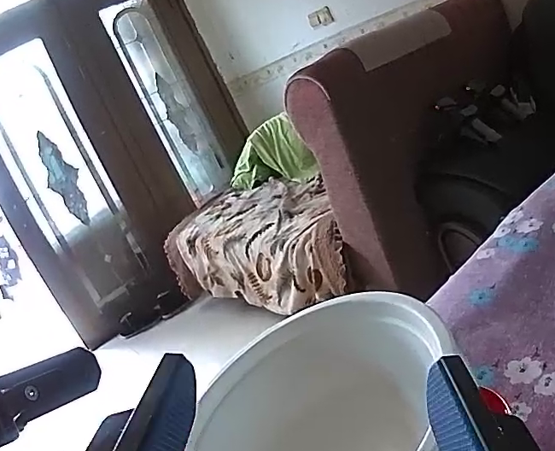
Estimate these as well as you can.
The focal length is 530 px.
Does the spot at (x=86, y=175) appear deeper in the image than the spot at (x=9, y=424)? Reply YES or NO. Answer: YES
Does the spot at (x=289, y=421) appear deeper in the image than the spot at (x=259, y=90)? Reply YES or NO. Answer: NO
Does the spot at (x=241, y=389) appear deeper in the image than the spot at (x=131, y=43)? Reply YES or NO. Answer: NO
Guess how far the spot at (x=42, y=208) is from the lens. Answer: I'd say 2.86 m.
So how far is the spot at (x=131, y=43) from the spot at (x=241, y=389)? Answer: I'd say 3.26 m.
